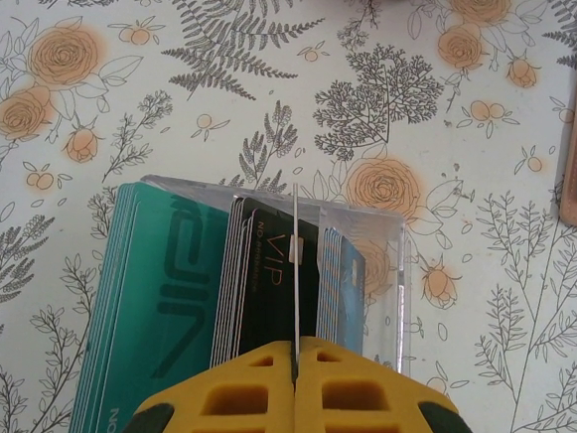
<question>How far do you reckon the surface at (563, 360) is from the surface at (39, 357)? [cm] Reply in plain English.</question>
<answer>That's roughly 25.1 centimeters.</answer>
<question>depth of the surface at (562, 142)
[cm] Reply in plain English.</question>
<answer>The surface at (562, 142) sits about 22.1 centimeters away.</answer>
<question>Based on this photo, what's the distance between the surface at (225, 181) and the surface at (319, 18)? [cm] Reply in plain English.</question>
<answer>11.7 centimeters or so.</answer>
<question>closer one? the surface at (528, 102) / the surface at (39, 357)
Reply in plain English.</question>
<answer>It's the surface at (39, 357).</answer>
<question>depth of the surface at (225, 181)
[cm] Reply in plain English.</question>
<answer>Looks like 20.6 centimeters.</answer>
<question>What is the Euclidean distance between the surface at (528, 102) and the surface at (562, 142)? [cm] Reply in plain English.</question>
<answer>3.0 centimeters</answer>
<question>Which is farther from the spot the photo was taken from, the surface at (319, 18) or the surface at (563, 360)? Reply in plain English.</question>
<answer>Looks like the surface at (319, 18).</answer>
